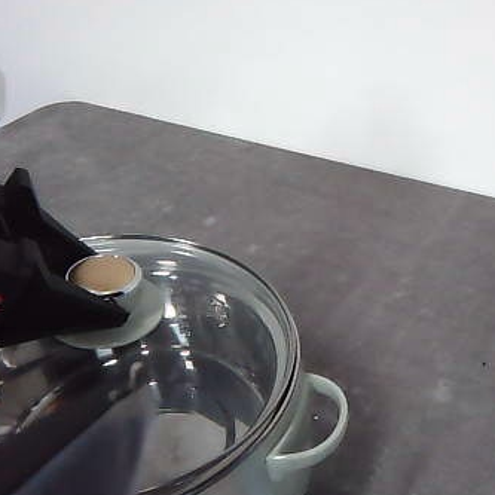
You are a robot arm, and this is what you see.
Question: Suppose you drive the end effector forward by 82 centimeters. Would you still come up short of the lid located at (x=214, y=329)? Write 1 for yes and 0 for no.
Answer: 0

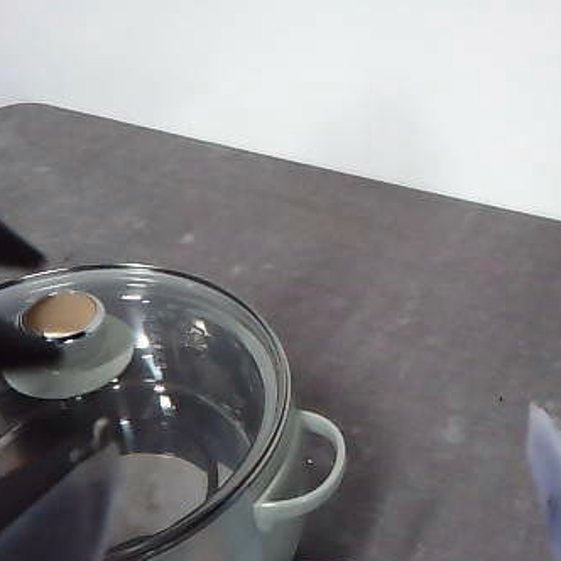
Question: Suppose you drive the end effector forward by 40 centimeters. Would you still come up short of the steamer located at (x=267, y=541)? Write 1 for yes and 0 for no.
Answer: 0

